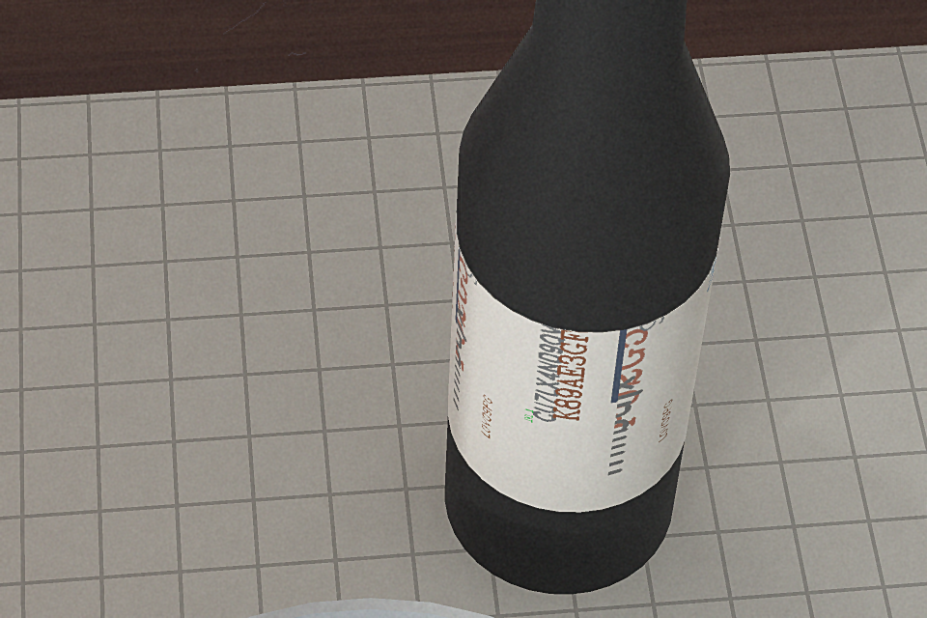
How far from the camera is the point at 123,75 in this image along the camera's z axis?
45.11 inches

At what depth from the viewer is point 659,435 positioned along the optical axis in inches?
25.42

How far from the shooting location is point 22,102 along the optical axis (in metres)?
0.783

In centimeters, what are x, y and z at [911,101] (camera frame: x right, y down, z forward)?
(13.1, -6.1, 79.3)

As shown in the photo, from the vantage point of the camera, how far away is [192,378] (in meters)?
0.728

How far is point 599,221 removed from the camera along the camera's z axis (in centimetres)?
57.3

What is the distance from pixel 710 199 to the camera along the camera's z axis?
58.6 cm

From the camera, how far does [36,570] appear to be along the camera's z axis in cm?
69.2

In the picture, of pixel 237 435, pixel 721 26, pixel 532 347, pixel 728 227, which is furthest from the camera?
pixel 721 26

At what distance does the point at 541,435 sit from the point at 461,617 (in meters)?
0.046

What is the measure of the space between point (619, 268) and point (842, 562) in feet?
0.507

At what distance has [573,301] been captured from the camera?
590mm

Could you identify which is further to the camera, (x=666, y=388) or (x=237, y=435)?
(x=237, y=435)

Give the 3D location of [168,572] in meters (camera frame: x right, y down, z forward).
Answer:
(-0.075, 0.067, 0.693)

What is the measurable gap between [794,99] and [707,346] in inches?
3.69

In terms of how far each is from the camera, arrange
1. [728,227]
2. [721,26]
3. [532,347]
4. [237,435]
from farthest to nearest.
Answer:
[721,26], [728,227], [237,435], [532,347]

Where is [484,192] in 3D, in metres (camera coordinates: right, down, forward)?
(0.004, -0.025, 0.585)

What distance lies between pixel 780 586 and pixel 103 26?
0.518 meters

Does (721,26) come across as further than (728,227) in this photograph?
Yes

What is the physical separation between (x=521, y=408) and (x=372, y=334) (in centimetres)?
11.7

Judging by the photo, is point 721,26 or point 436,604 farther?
point 721,26

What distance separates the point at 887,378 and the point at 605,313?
16.5 centimetres

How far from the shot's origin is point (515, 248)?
0.584m
